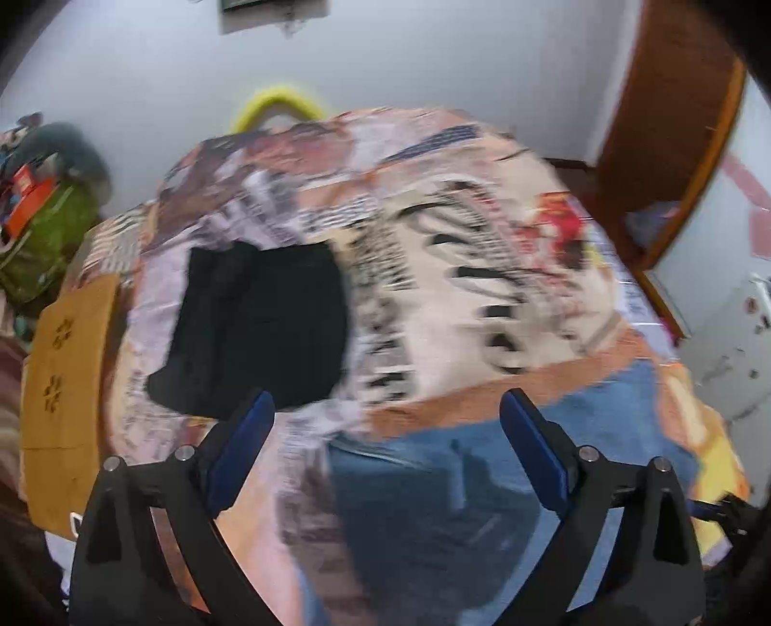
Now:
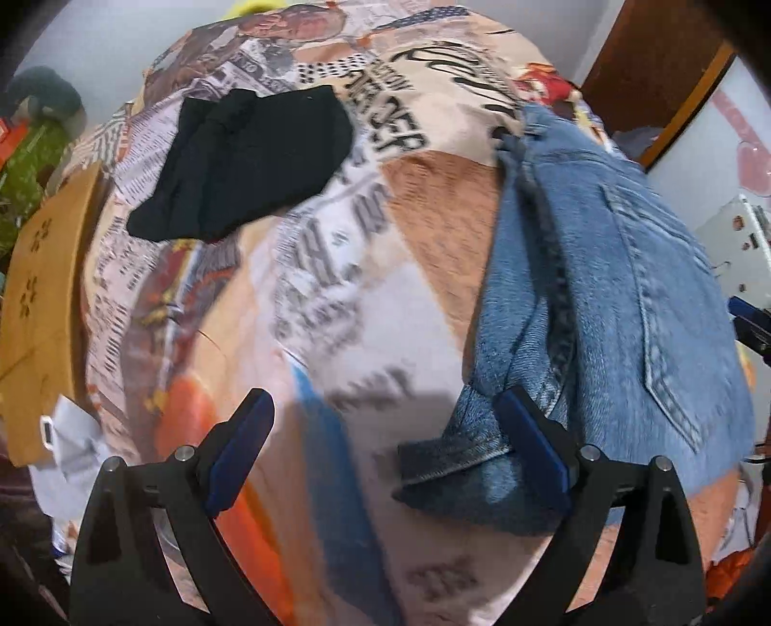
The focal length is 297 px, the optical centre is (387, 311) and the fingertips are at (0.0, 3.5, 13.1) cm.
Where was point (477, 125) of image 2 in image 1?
[472, 342]
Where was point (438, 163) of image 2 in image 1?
[423, 411]
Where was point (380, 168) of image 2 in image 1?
[368, 414]
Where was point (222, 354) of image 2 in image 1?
[235, 536]
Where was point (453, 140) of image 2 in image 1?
[443, 378]
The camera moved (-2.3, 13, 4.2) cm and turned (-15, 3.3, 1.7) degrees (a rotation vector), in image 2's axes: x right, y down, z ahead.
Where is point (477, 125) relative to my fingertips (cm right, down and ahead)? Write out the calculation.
Match in image 1: (472, 342)
Lens distortion: too large to triangulate
Depth ≈ 22.3 cm
Right of the camera ≈ 8.2 cm
Down from the camera ≈ -17.0 cm
From the fingertips = (right, down, depth) − fingertips = (8.2, -17.0, 22.3) − (0.0, 3.5, 13.1) = (8.2, -20.5, 9.2) cm
If I closed now, would that point be between the fingertips? no
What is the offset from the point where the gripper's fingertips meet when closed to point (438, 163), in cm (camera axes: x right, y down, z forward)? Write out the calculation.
Match in image 1: (423, 411)
Lens distortion: too large to triangulate
Depth ≈ 20.4 cm
Right of the camera ≈ 3.9 cm
Down from the camera ≈ -11.3 cm
From the fingertips = (right, down, depth) − fingertips = (3.9, -11.3, 20.4) − (0.0, 3.5, 13.1) = (3.9, -14.8, 7.3) cm
If I closed now, would that point be between the fingertips? no
